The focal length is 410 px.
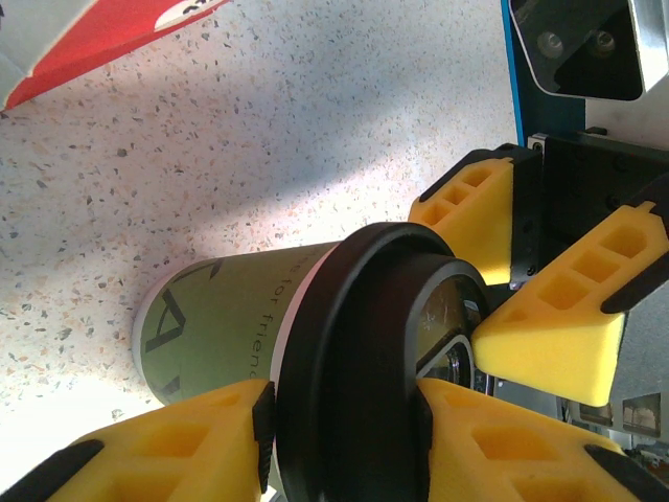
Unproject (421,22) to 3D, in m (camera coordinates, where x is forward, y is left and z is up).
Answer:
(0.351, -0.076, 0.198)

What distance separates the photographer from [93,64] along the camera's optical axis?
0.14 meters

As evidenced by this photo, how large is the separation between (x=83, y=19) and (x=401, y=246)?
84 millimetres

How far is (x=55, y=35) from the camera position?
0.07 metres

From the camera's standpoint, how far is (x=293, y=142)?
9.09 inches

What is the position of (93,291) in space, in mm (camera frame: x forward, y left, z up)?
(150, 90, -15)

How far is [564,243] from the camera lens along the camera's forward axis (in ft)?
0.57

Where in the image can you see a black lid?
[350, 377]

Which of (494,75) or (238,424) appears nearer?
(238,424)

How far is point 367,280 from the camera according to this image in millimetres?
96

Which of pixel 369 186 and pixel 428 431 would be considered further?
pixel 369 186

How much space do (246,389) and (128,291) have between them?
101mm

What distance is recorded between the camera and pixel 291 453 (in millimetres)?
85

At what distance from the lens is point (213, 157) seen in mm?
191

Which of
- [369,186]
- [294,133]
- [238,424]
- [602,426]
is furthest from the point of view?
[602,426]

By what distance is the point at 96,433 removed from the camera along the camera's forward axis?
0.07 m

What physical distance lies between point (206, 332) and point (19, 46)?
0.269ft

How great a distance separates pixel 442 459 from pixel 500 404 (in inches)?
0.63
